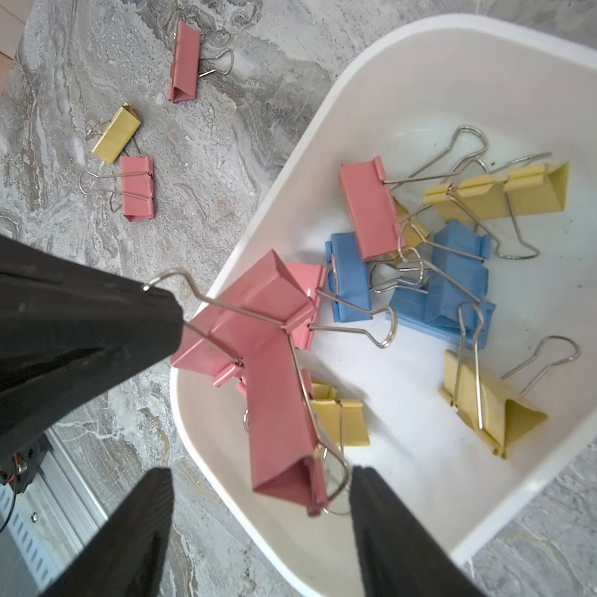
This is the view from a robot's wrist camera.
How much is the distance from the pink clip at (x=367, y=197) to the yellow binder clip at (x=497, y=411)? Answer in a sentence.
As the crow flies, the pink clip at (x=367, y=197) to the yellow binder clip at (x=497, y=411) is 4.5 in.

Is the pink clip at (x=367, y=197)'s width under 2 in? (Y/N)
Y

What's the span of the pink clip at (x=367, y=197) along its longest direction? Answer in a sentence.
Judging from the image, the pink clip at (x=367, y=197) is about 2.0 in long.

